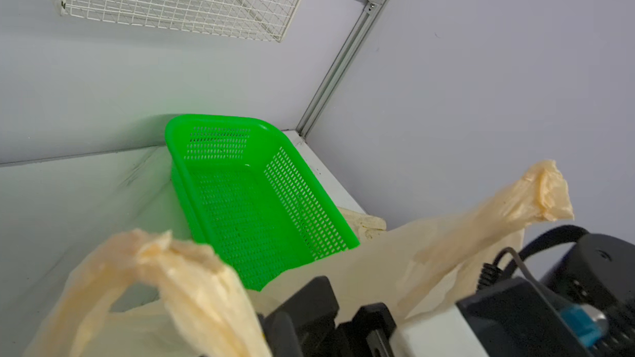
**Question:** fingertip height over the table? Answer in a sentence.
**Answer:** The tips are 0.374 metres up.

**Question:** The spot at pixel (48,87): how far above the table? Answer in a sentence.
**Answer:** It's 0.115 metres up.

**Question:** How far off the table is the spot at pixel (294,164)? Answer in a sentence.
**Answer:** Its height is 0.085 metres.

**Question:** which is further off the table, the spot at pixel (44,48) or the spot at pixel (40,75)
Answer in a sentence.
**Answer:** The spot at pixel (44,48) is higher.

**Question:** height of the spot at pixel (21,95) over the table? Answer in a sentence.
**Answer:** It's 0.103 metres up.

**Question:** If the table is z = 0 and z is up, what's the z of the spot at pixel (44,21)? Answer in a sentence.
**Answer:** Its height is 0.209 metres.

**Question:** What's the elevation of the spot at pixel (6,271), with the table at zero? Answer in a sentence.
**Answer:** Its height is 0.000 metres.

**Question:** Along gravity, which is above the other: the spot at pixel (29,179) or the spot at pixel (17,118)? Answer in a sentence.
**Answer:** The spot at pixel (17,118) is higher.

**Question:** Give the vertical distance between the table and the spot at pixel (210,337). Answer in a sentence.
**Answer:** It's 0.392 metres up.

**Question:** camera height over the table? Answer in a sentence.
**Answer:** It's 0.461 metres up.

